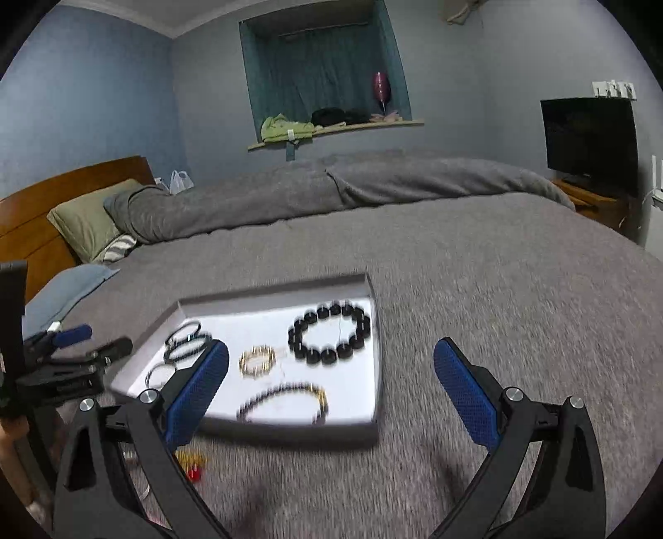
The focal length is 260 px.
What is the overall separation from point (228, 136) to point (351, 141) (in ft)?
3.75

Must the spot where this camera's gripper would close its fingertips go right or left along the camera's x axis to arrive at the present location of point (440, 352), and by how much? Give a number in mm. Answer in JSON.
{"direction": "right", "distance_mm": 50}

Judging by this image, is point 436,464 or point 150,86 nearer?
point 436,464

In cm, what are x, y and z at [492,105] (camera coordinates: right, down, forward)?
(146.6, -148.4, 155.6)

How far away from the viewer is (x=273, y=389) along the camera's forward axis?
7.96 inches

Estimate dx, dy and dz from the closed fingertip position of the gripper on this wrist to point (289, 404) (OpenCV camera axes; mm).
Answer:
(-32, 70, 57)

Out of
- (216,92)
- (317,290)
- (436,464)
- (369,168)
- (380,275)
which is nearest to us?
(436,464)

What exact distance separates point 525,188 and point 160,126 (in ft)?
8.27

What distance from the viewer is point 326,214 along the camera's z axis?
0.73m

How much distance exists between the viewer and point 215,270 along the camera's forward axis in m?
0.51

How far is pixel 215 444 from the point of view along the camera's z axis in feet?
0.50

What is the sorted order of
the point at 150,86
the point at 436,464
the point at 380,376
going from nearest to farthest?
the point at 436,464
the point at 380,376
the point at 150,86

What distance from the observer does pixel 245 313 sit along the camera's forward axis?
1.086 feet

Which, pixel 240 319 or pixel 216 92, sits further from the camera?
pixel 216 92

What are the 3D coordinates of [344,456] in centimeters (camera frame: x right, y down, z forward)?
(1.1, 12.0, 13.6)

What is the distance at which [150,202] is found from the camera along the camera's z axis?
98.0 centimetres

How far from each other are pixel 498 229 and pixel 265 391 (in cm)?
47.2

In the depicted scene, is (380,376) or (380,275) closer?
(380,376)

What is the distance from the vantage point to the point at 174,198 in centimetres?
111.0

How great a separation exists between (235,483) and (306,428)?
0.07 meters

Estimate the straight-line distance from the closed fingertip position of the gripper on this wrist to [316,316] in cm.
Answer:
15.0

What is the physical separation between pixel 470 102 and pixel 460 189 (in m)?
1.93

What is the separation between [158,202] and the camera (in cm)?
101.0

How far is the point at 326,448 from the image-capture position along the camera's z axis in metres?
0.14

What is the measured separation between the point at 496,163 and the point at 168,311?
959 mm

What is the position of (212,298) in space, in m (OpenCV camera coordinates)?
(-0.162, 0.037, 0.334)

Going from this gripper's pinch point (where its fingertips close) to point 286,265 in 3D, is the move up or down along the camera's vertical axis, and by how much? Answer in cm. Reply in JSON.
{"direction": "up", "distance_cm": 5.0}
